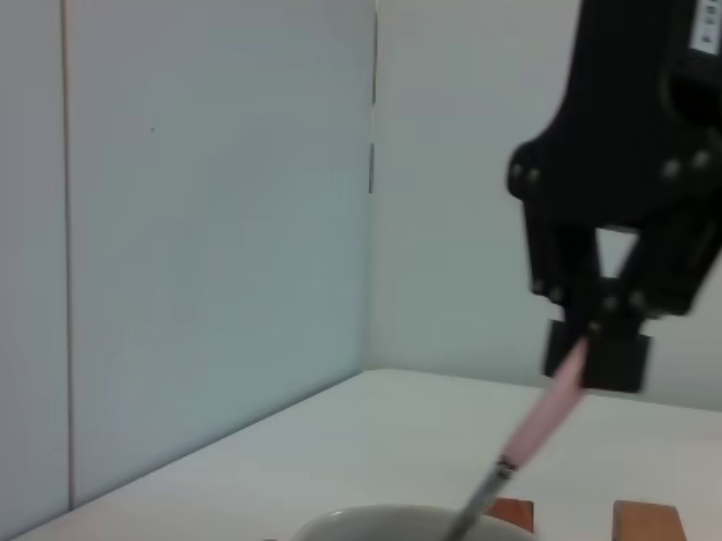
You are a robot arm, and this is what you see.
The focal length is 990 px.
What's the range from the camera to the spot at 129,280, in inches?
Estimated at 23.0in.
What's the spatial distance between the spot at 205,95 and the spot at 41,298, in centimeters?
roughly 19.7cm
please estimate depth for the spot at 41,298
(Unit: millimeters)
The camera is 516mm from the spot at 41,298.
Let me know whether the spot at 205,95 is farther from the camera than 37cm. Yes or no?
yes
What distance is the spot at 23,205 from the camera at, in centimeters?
About 50.0cm.
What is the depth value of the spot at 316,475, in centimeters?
Maybe 62.5cm.
